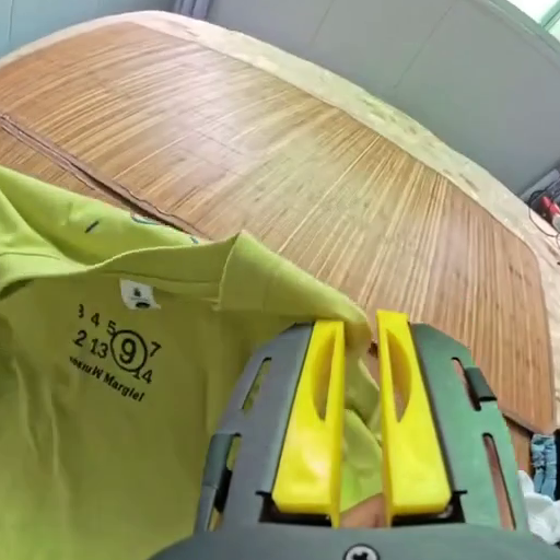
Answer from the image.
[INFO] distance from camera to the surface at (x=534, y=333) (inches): 19.8
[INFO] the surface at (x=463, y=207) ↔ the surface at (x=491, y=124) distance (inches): 39.4
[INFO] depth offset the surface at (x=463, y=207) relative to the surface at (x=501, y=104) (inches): -17.4
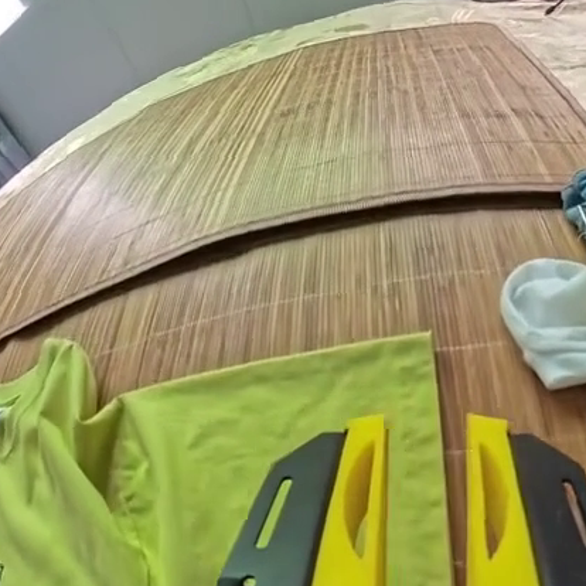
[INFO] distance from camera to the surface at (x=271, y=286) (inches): 12.6
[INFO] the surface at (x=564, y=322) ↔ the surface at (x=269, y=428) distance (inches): 7.4
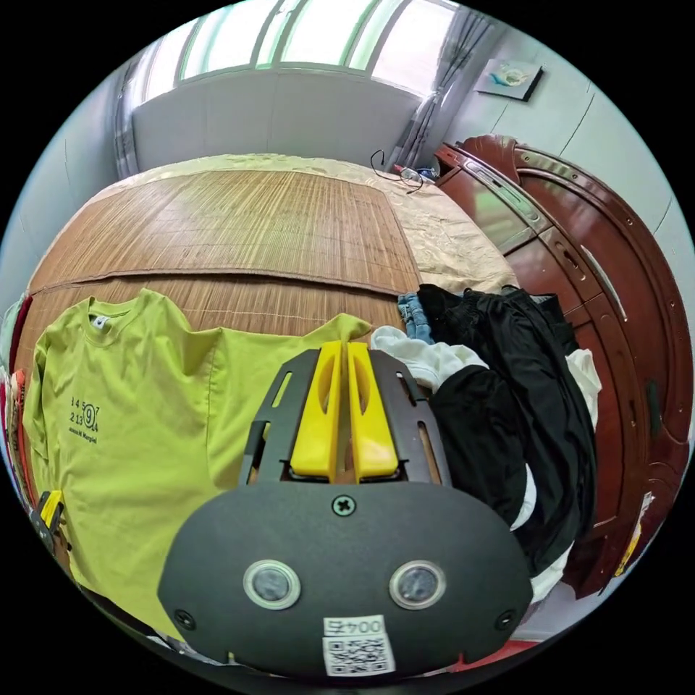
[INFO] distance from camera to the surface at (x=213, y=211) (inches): 15.0
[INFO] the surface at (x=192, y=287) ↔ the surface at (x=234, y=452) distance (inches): 11.3
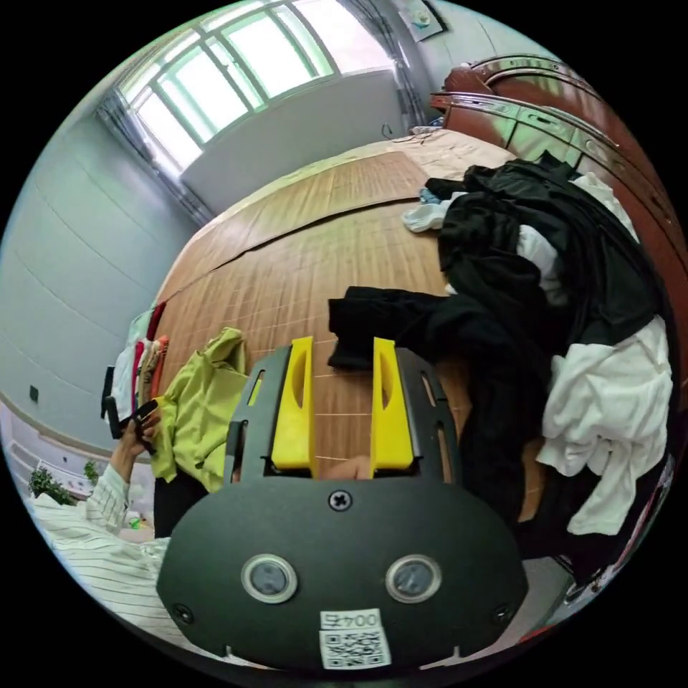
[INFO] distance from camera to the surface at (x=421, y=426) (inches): 2.8
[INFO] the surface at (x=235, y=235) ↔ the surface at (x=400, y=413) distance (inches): 43.9
